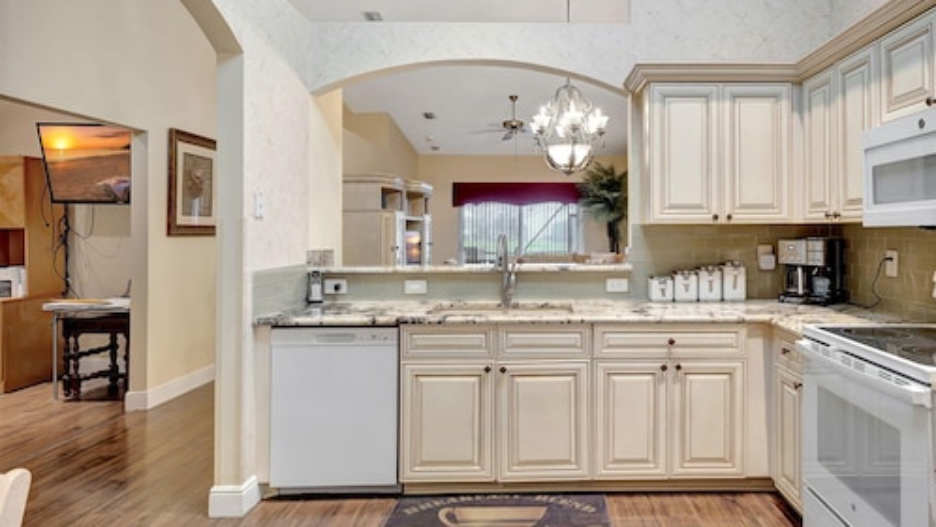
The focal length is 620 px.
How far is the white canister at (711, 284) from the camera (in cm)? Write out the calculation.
Edge pixels: (710, 266), (710, 302)
Real size: about 19.7 cm
Apparent size = 302 - 266 = 36 px
Distance from the camera = focal length * real size / apparent size = 620 * 19.7 / 36 = 339.3 cm
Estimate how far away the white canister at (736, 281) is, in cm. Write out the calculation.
Edge pixels: (734, 261), (734, 301)
Real size: about 22.5 cm
Apparent size = 301 - 261 = 40 px
Distance from the camera = focal length * real size / apparent size = 620 * 22.5 / 40 = 348.8 cm
